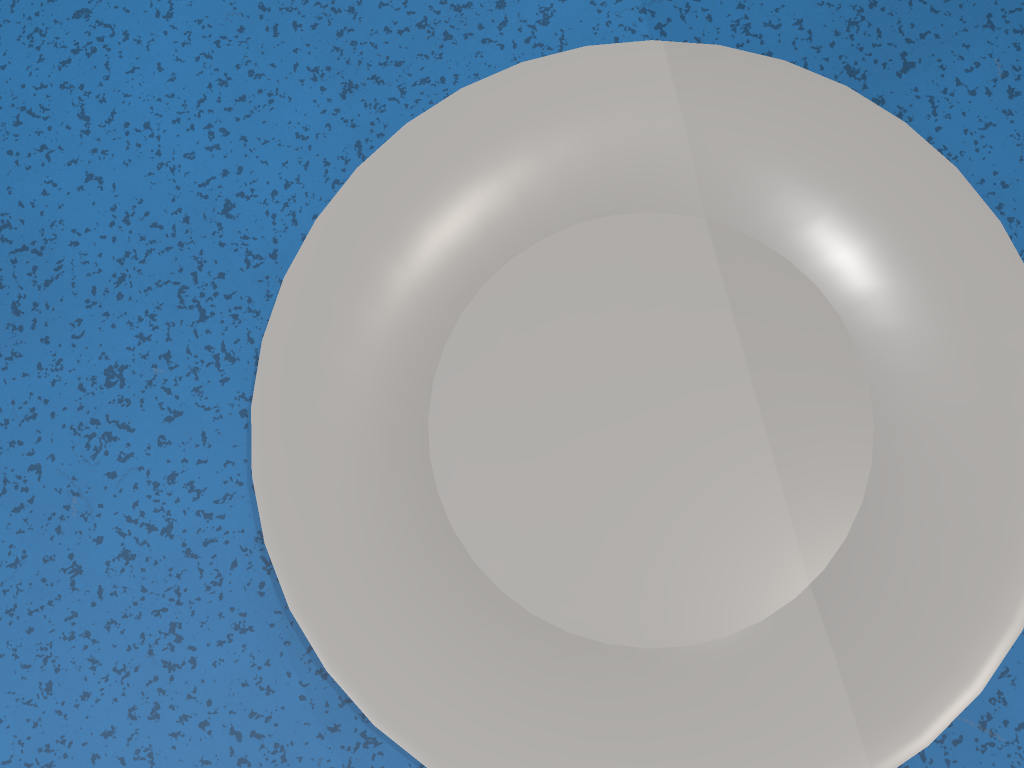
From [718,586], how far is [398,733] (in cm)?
7.5

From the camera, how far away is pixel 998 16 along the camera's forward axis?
30.4 cm

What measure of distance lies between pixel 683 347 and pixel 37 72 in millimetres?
176

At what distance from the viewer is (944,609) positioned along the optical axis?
0.264 metres

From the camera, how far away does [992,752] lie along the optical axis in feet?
0.880

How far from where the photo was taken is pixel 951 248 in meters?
0.279

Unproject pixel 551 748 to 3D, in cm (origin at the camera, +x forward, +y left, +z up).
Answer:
(26.4, -0.8, -7.5)

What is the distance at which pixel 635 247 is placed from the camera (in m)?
0.294

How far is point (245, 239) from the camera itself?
30.6cm

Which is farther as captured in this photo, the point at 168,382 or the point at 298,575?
the point at 168,382

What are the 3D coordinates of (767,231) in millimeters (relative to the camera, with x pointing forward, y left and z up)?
(291, -58, 35)

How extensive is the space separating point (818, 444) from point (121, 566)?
0.160 metres

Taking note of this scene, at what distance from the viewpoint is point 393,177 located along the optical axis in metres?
0.292

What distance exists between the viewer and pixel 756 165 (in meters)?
0.290

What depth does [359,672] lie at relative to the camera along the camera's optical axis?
0.268 metres

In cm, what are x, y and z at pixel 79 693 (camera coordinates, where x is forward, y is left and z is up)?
(28.6, 9.7, -6.9)

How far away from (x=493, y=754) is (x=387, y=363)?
0.290 feet

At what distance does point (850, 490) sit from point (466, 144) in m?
0.116

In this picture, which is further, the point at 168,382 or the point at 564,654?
the point at 168,382

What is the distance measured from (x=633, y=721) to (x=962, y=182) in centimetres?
13.7
